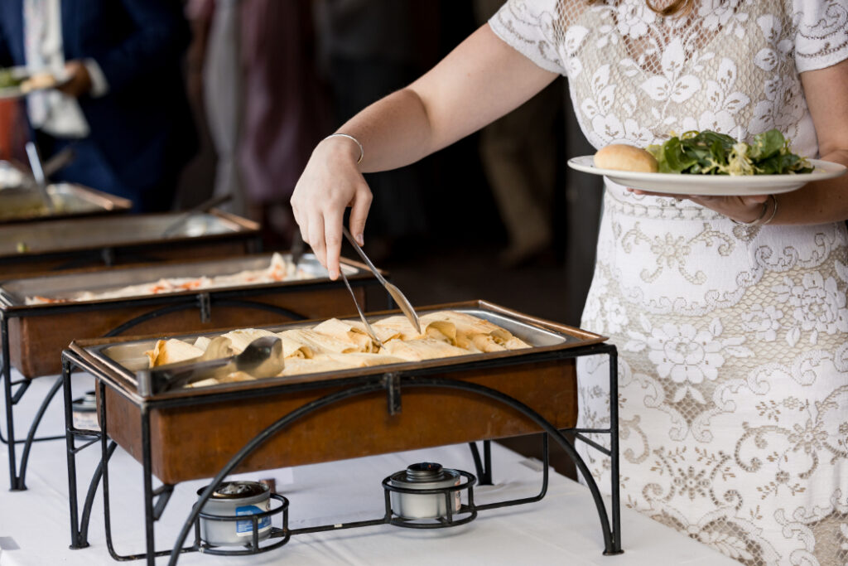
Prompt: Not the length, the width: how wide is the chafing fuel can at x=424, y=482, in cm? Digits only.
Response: 8.1

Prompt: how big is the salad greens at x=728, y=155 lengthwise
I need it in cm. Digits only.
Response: 18.7

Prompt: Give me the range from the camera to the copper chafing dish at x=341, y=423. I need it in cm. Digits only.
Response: 180.1

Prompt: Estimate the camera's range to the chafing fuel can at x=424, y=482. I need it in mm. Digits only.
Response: 1960

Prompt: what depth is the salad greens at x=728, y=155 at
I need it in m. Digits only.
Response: 1.916

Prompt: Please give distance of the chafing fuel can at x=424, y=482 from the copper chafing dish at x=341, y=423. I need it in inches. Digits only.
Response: 7.9

